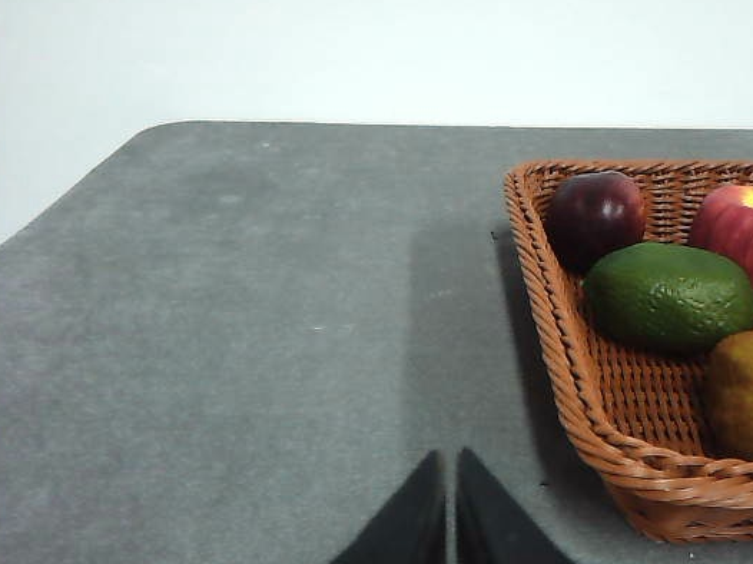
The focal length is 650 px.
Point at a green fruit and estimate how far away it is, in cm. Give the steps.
Pixel: (662, 297)
Endpoints: (665, 351), (677, 245)
Size in pixels = sqrt((677 - 665)^2 + (351 - 245)^2) = 107 px
True size: about 5.6 cm
Depth = focal length * true size / size in pixels = 650 * 5.6 / 107 = 34.0 cm
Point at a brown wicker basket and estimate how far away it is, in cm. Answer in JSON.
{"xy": [630, 415], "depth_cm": 30.2}
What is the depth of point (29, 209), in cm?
72.8
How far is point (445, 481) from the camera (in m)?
0.277
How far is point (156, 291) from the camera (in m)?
0.396
